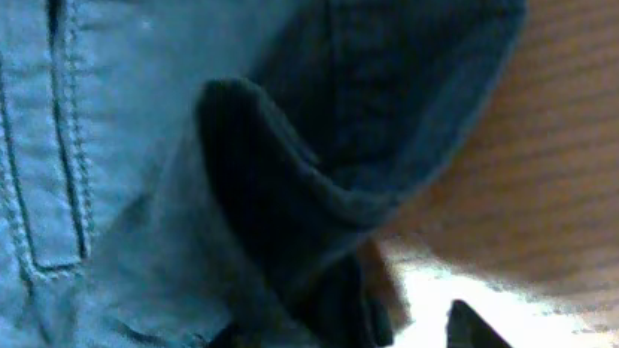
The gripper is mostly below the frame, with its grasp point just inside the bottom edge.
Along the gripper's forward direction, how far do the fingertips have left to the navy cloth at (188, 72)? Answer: 3.5 centimetres
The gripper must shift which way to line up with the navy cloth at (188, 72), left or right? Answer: left
